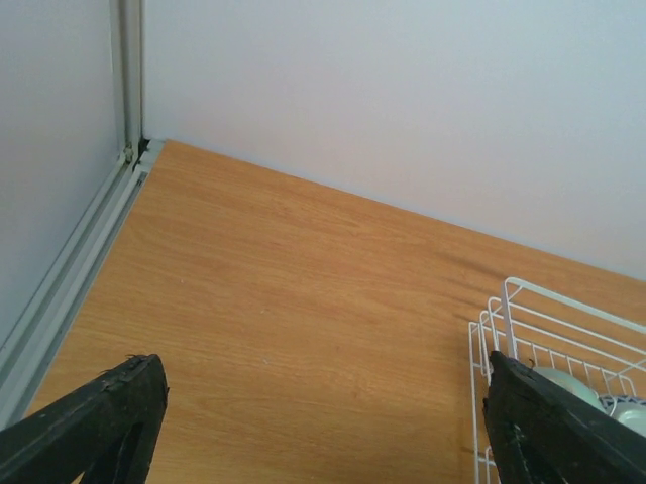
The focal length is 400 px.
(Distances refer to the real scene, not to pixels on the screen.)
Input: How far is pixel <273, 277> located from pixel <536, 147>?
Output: 41.6 centimeters
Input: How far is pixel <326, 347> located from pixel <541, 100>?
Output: 41.7 centimeters
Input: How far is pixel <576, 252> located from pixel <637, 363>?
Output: 20.8 centimeters
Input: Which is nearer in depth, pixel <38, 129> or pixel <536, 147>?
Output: pixel <38, 129>
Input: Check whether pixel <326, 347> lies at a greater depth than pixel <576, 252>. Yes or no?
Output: no
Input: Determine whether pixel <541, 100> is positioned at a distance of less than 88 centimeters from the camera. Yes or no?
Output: yes
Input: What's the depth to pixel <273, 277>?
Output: 51.1 centimeters
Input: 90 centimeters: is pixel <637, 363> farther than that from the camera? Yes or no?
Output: no
